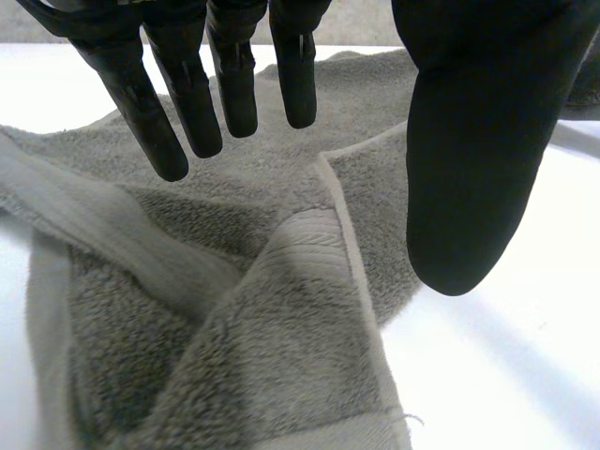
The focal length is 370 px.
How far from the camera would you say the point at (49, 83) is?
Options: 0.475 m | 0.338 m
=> 0.475 m
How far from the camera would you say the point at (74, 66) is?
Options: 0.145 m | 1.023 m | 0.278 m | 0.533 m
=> 0.533 m
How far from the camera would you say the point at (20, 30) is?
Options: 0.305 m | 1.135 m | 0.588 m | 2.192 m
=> 0.588 m
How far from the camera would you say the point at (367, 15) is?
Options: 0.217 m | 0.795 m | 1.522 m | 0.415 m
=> 0.795 m
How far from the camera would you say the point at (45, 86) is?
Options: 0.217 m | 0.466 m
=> 0.466 m
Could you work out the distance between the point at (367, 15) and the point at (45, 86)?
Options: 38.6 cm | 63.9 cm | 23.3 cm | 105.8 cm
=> 63.9 cm
